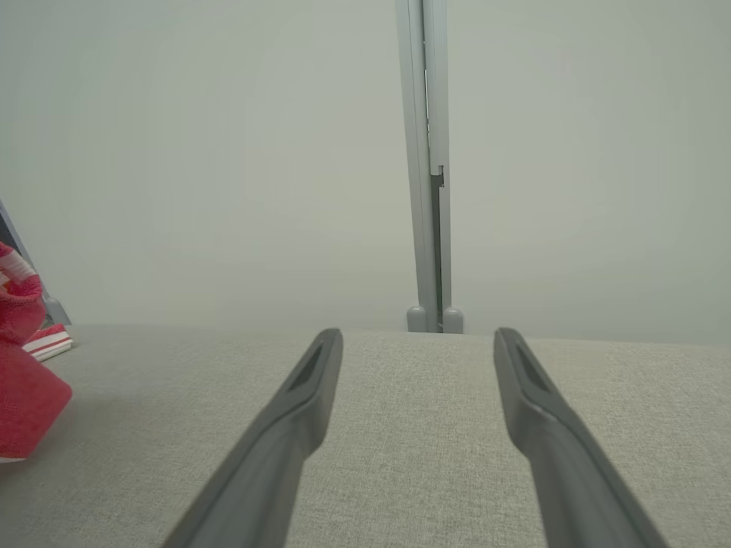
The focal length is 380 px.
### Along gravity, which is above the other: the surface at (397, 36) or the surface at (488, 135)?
the surface at (397, 36)

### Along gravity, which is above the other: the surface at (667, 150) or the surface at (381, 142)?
the surface at (381, 142)

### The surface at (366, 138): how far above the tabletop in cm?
about 21.6 cm

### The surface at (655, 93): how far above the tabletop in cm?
about 25.5 cm

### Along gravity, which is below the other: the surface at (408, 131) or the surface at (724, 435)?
the surface at (724, 435)

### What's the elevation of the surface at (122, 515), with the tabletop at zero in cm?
about 0.0 cm

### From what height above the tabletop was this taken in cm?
about 19.5 cm

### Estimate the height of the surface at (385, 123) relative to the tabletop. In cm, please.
about 23.7 cm

